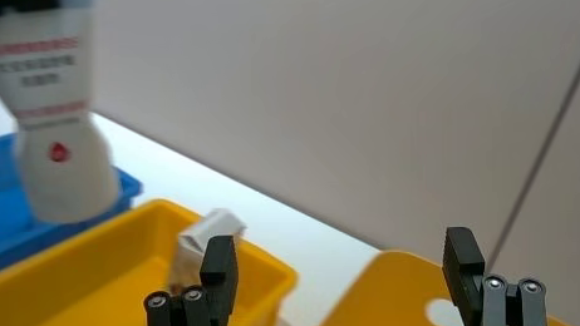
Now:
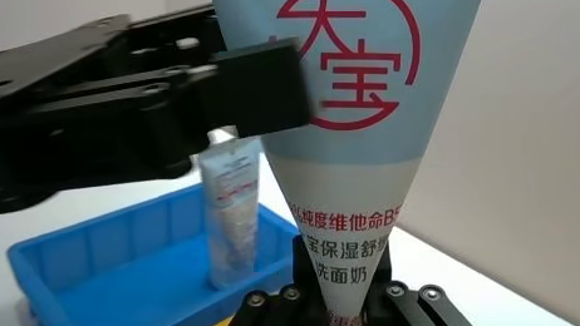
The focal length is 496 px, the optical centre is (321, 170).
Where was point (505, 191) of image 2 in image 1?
[315, 136]
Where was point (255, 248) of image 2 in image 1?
hidden
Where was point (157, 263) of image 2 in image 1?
out of view
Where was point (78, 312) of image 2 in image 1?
out of view
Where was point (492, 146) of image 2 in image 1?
[304, 96]
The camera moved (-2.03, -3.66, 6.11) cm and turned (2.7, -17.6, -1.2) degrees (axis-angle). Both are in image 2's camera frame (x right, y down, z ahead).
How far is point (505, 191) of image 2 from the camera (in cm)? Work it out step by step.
Same point in image 1: (315, 136)
Lens distortion: small
Without the rotation = (315, 136) rotated by (-2.7, 17.6, 1.2) degrees = (472, 160)
Parallax in x = 472 - 505 = -33 px
Pixels from centre = 472 - 321 = 151 px
Depth = (focal length * move right - pixels from centre * move ahead) / parallax = (496 * (-2.03) - 151 * 6.11) / (-33) = (-1006.88 - 922.61) / (-33) = -1929.49 / (-33) = 58.5 cm
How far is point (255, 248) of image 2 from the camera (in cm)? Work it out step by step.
Same point in image 1: hidden, so can't triangulate
Depth ~ 52.2 cm
